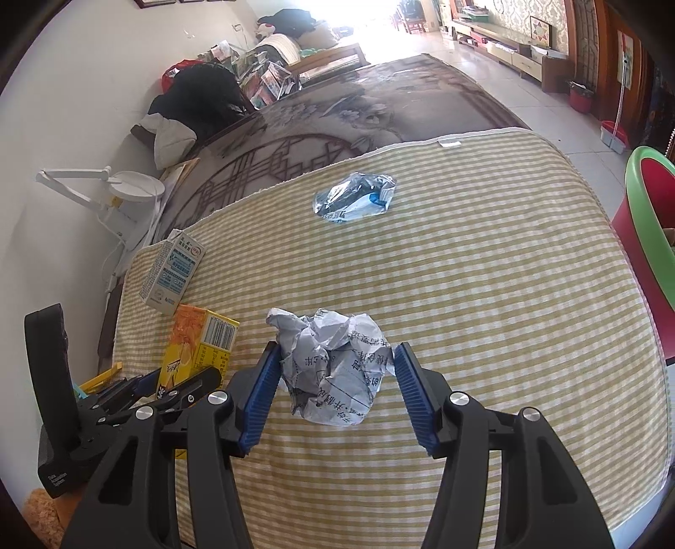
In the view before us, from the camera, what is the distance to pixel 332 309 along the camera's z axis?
8.79 inches

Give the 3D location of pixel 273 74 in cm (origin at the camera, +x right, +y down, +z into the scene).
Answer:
(-39.1, -128.5, 115.9)

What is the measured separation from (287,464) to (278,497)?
0.037 metres

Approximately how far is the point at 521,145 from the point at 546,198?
0.092 m

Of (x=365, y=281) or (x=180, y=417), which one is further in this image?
(x=365, y=281)

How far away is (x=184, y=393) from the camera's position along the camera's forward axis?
14.5 cm

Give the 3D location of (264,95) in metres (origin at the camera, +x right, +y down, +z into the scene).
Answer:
(-0.372, -0.963, 1.026)

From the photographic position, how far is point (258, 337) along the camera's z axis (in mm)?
239

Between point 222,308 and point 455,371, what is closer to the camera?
point 455,371

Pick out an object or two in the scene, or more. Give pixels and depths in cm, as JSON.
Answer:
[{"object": "white cushion", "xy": [169, 139], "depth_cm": 54.7}, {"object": "yellow-and-white striped cloth", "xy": [485, 296], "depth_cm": 17.8}, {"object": "crumpled paper ball", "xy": [333, 363], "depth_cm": 11.2}, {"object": "white desk lamp", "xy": [127, 190], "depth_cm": 41.8}]

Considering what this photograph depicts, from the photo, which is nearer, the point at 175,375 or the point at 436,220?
the point at 175,375

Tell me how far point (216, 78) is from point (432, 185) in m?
0.840

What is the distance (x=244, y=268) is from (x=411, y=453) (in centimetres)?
25.2

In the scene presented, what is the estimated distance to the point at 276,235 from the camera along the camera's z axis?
28.9cm

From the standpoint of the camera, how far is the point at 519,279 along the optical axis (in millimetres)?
171

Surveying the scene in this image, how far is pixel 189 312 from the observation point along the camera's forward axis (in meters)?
0.196

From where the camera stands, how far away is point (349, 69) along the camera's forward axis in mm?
1390

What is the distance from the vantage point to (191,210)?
1.386 ft
